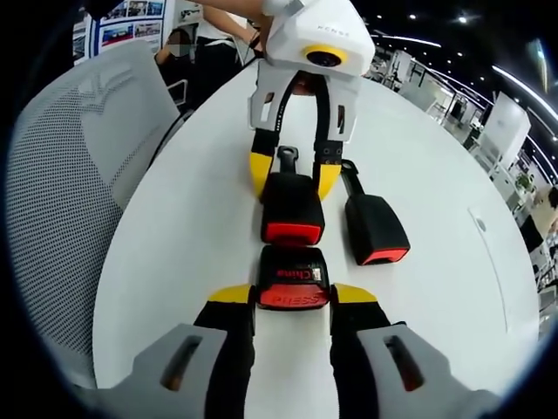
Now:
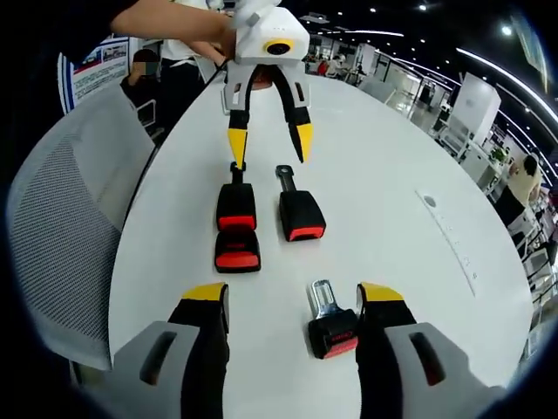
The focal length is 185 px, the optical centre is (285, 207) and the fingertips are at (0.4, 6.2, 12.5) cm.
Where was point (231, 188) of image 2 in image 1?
[280, 179]
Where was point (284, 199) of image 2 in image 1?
[356, 206]
